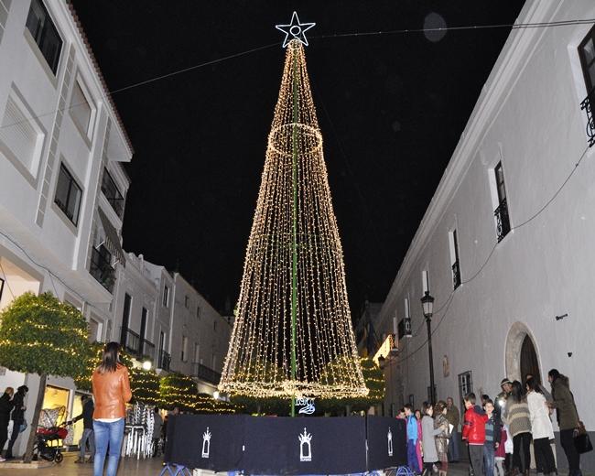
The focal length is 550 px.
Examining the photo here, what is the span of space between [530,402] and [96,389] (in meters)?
6.68

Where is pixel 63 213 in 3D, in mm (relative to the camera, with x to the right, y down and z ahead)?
(-6457, -670, 15102)

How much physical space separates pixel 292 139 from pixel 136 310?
1678 centimetres

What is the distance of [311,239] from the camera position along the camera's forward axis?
570 inches

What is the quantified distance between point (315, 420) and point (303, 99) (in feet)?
31.4

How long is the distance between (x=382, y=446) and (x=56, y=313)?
763cm

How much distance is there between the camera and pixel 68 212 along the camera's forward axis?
51.7 feet

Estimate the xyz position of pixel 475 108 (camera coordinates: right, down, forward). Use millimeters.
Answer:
(4646, -3380, 14273)

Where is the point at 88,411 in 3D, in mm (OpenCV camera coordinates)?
(-5198, 4311, 13594)

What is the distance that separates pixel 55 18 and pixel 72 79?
167 centimetres

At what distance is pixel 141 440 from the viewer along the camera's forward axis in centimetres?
1644

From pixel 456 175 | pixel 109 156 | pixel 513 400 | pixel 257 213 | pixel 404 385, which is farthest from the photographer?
pixel 404 385

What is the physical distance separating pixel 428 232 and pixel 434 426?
37.7ft

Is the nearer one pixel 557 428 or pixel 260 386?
pixel 557 428

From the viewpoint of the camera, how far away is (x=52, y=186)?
14305 millimetres

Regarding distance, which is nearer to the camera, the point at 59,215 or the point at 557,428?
the point at 557,428

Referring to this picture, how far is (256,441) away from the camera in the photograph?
706 centimetres

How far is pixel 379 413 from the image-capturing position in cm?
3812

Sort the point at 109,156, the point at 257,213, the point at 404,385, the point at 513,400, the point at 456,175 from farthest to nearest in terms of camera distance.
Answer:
the point at 404,385, the point at 109,156, the point at 456,175, the point at 257,213, the point at 513,400

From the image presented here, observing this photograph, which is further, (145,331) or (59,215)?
(145,331)

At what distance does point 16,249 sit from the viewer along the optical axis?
13523 mm

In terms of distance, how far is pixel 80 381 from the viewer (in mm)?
14734

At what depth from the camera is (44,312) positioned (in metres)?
11.6
